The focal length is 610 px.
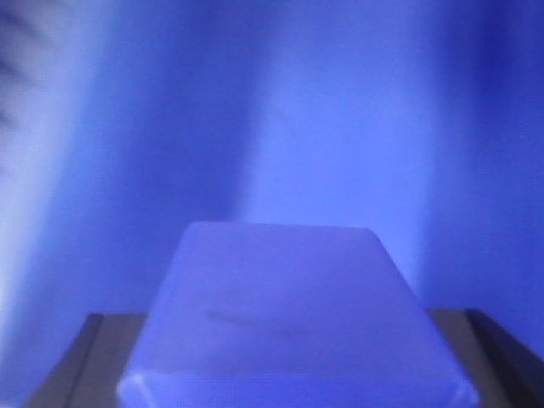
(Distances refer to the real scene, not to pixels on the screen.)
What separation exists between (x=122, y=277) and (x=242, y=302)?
256 mm

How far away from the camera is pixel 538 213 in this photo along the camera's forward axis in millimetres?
349

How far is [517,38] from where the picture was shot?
0.395 meters

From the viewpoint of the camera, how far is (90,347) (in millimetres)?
99

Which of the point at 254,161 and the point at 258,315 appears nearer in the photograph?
the point at 258,315

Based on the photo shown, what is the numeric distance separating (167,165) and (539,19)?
0.261 meters

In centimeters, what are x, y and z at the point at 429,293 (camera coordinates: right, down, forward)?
(8.6, 4.9, 33.3)

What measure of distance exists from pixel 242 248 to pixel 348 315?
0.086 feet

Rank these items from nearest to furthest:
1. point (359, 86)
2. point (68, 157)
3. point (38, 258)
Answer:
point (38, 258) → point (68, 157) → point (359, 86)

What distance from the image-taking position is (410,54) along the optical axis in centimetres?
40.0

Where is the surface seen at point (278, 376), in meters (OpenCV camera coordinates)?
(0.001, 0.020, 0.069)

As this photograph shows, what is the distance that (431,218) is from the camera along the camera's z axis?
13.87 inches

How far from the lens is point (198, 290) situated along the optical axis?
0.090m

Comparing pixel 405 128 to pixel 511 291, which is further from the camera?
pixel 405 128

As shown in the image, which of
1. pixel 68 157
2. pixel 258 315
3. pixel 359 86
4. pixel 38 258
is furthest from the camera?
pixel 359 86

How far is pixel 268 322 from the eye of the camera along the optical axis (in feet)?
0.267

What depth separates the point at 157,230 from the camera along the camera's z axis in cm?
35.0

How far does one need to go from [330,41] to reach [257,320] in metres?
0.352

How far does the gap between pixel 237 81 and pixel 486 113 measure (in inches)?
6.27

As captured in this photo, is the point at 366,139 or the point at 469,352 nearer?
the point at 469,352

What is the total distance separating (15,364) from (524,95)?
32.3 cm

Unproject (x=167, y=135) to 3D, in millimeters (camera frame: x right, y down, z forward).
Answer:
(-65, -42, 378)

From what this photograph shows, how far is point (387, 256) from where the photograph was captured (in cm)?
10.4
